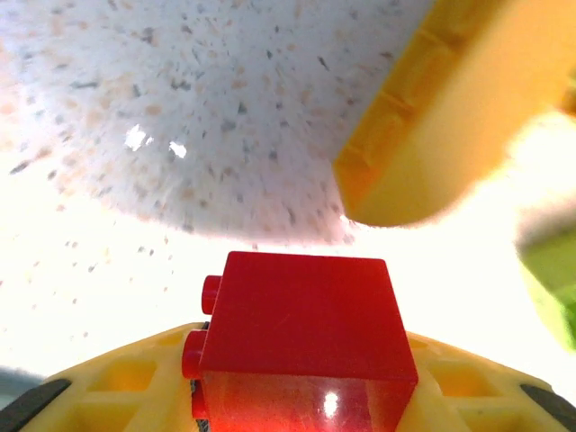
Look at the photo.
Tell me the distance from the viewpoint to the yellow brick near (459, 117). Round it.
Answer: I'd say 0.06 metres.
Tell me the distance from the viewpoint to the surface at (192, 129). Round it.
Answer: I'd say 0.10 metres.
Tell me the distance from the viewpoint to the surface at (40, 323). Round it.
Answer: I'd say 0.14 metres.
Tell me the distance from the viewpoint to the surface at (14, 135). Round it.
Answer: I'd say 0.10 metres.
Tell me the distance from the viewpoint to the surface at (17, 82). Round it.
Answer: I'd say 0.09 metres.
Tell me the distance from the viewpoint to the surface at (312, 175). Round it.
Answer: I'd say 0.10 metres.
